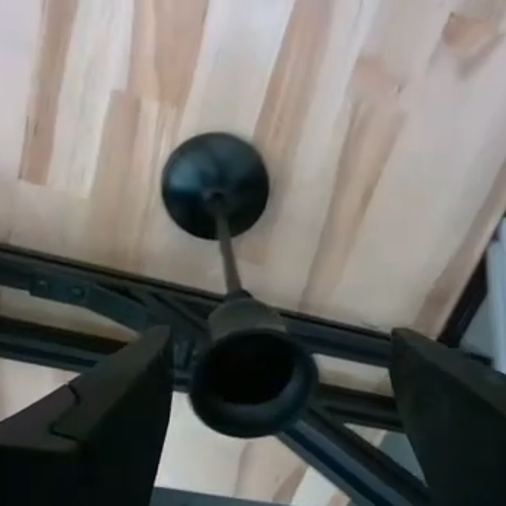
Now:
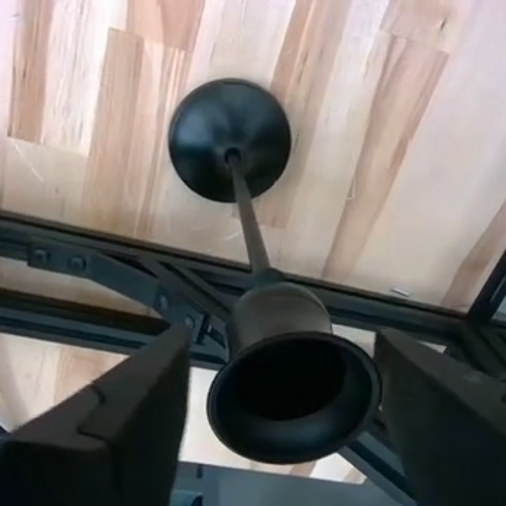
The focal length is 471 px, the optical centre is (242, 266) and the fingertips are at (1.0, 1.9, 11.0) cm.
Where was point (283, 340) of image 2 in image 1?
[246, 335]
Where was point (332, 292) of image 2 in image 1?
[308, 322]
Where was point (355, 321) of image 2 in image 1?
[330, 349]
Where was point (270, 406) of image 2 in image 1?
[235, 394]
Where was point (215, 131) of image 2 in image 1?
[202, 177]
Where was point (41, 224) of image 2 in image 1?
[44, 257]
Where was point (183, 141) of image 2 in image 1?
[174, 185]
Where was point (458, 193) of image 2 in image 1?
[420, 235]
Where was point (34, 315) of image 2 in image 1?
[31, 341]
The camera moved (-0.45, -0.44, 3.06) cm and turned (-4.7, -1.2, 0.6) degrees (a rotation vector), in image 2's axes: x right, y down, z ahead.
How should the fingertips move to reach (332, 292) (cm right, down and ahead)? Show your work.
Match in image 1: (308, 322)
Lens distortion: small
Without the rotation = (308, 322) rotated by (4.7, 1.2, -0.6) degrees = (318, 282)
Parallax in x = 318 − 332 = -14 px
Pixels from centre = 318 − 242 = 76 px
Depth = (focal length × move right − pixels from centre × move ahead) / parallax = (471 × (-0.45) − 76 × 3.06) / (-14) = (-211.95 − 232.56) / (-14) = -444.51 / (-14) = 31.8 cm
Right of the camera = (x − centre x) × depth / focal length = (332 − 242) × 31.8 / 471 = 6.1 cm
Down from the camera = (y − centre y) × depth / focal length = (292 − 266) × 31.8 / 471 = 1.8 cm
Offset = (right, down, depth) − fingertips = (6.1, 1.8, 31.8) − (1.0, 1.9, 11.0) = (5.1, -0.1, 20.8) cm
Is that point where the fingertips would close? no
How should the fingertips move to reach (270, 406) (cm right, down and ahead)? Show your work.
Match in image 1: (235, 394)
Lens distortion: small
Without the rotation = (235, 394) rotated by (4.7, 1.2, -0.6) degrees = (246, 353)
Parallax in y = 353 − 406 = -53 px
Pixels from centre = 353 − 266 = 87 px
Depth = (focal length × move down − pixels from centre × move ahead) / parallax = (471 × (-0.44) − 87 × 3.06) / (-53) = (-207.24 − 266.22) / (-53) = -473.46 / (-53) = 8.9 cm
Right of the camera = (x − centre x) × depth / focal length = (270 − 242) × 8.9 / 471 = 0.5 cm
Down from the camera = (y − centre y) × depth / focal length = (406 − 266) × 8.9 / 471 = 2.6 cm
Offset = (right, down, depth) − fingertips = (0.5, 2.6, 8.9) − (1.0, 1.9, 11.0) = (-0.5, 0.7, -2.1) cm
Is that point where the fingertips would close? yes
